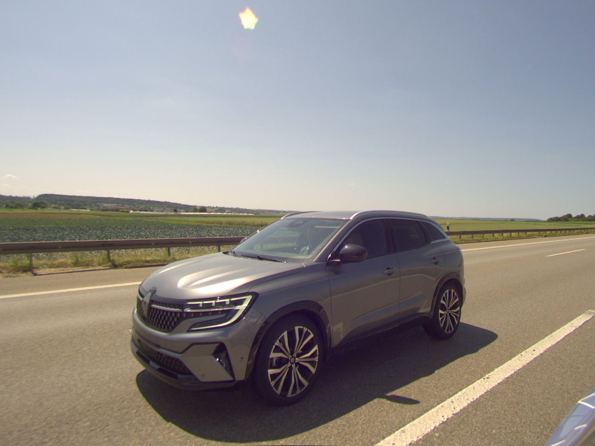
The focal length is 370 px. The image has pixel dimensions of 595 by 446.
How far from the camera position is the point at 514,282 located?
9115 mm

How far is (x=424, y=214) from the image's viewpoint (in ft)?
15.9

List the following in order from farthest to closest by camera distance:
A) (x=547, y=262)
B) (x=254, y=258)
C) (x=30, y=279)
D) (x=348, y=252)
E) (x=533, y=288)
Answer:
(x=547, y=262) → (x=30, y=279) → (x=533, y=288) → (x=254, y=258) → (x=348, y=252)

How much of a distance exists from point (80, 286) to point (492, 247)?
2051 cm

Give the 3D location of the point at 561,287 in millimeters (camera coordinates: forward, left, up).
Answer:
(8329, -5903, -1394)

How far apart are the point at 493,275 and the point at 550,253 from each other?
9479 mm

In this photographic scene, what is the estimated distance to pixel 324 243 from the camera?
5445 millimetres

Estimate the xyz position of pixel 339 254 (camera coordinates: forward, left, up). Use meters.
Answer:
(3.93, -0.44, -0.32)

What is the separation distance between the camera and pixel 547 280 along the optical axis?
31.1 ft

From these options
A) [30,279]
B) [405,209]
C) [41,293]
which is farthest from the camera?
[30,279]

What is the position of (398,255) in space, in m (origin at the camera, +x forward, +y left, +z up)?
(4.15, -1.13, -0.35)

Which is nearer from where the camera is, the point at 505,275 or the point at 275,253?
the point at 275,253

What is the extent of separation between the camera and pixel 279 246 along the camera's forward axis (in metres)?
4.82

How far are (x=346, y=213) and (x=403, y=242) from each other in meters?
0.83

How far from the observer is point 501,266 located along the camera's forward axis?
12140 millimetres

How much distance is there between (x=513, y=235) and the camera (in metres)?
32.4

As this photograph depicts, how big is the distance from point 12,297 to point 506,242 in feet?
89.2

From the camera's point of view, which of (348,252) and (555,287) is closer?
(348,252)

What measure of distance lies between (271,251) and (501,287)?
20.2 feet

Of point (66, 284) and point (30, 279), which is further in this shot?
point (30, 279)

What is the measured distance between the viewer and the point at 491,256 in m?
15.6

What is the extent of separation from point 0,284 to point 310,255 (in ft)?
27.2

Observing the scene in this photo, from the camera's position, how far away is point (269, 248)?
4840mm
